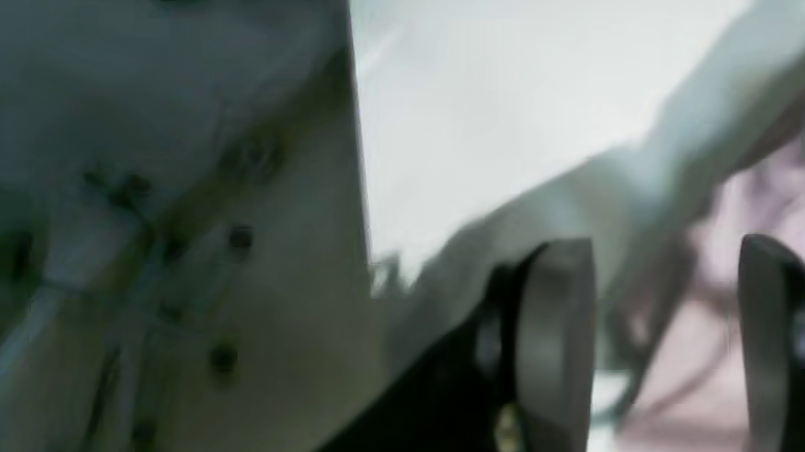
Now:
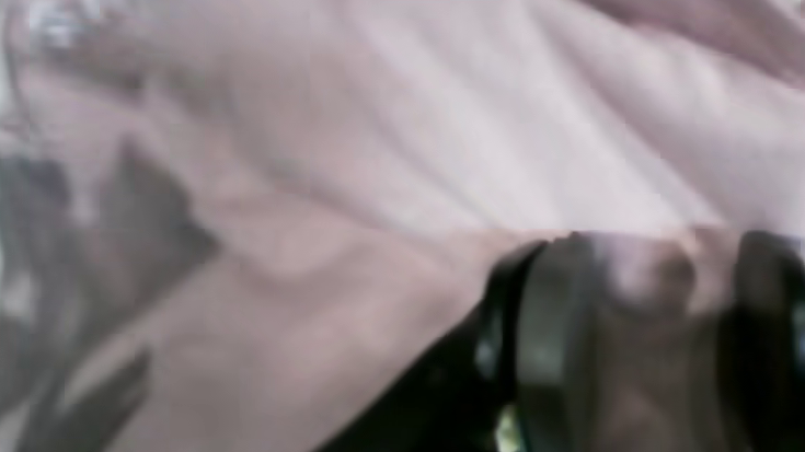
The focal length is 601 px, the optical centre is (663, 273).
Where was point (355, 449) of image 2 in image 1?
on the gripper
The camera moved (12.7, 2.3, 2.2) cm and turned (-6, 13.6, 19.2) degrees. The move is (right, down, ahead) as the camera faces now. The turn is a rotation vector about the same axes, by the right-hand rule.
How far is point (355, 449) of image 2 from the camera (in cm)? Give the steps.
In image 1: it moves with the camera, so can't triangulate
Depth by eye ≈ 6.6 cm
